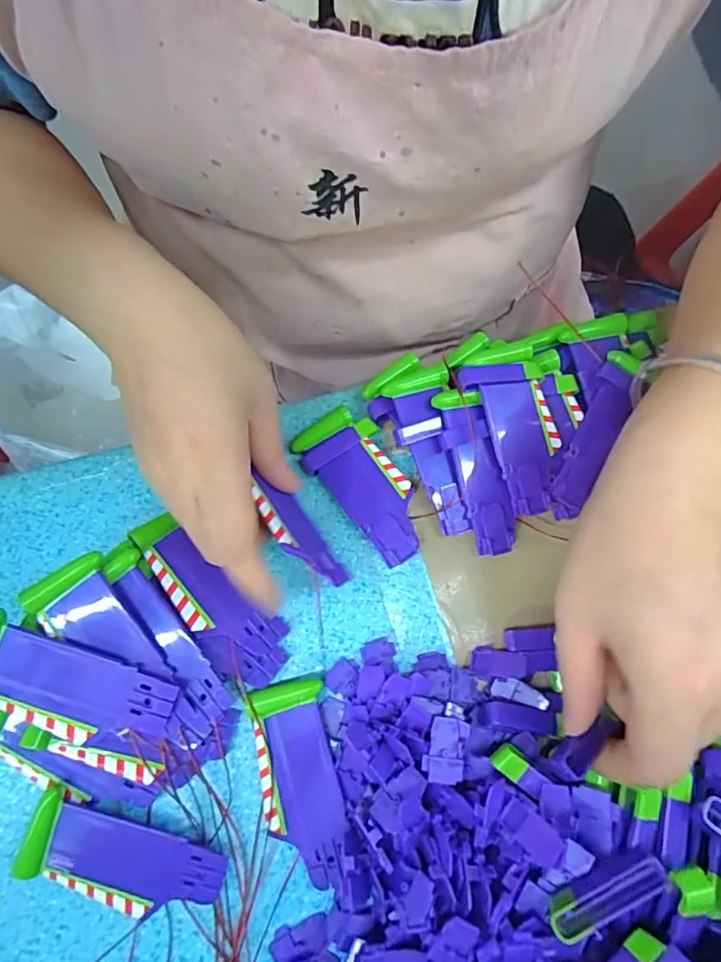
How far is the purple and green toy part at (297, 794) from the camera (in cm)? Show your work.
Opposite edges: (283, 681), (319, 889)
True size: about 9.9 cm
Size in pixels = sqrt((319 - 283)^2 + (889 - 681)^2) = 211 px
Focal length: about 520 px
Depth = focal length * true size / size in pixels = 520 * 9.9 / 211 = 24.4 cm
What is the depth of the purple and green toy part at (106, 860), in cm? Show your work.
Opposite edges: (28, 821), (217, 899)
True size: about 9.1 cm
Size in pixels = sqrt((217 - 28)^2 + (899 - 821)^2) = 204 px
Depth = focal length * true size / size in pixels = 520 * 9.1 / 204 = 23.2 cm
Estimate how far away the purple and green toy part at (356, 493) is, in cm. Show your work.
Opposite edges: (306, 427), (417, 552)
True size: about 9.3 cm
Size in pixels = sqrt((417 - 306)^2 + (552 - 427)^2) = 167 px
Depth = focal length * true size / size in pixels = 520 * 9.3 / 167 = 29.0 cm
